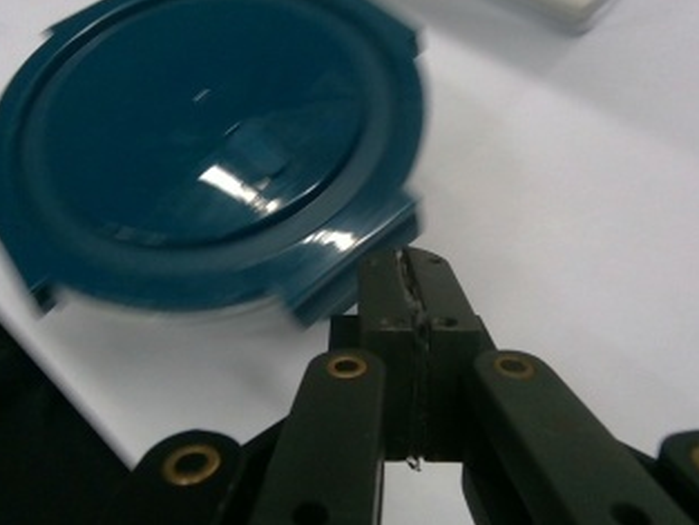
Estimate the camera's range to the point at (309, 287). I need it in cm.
14 cm
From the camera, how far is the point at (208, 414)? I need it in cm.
19 cm
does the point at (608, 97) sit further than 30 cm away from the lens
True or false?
False
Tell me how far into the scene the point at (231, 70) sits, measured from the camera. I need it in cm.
18 cm
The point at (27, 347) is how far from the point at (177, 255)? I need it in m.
0.11 m
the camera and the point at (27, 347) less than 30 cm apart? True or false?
True
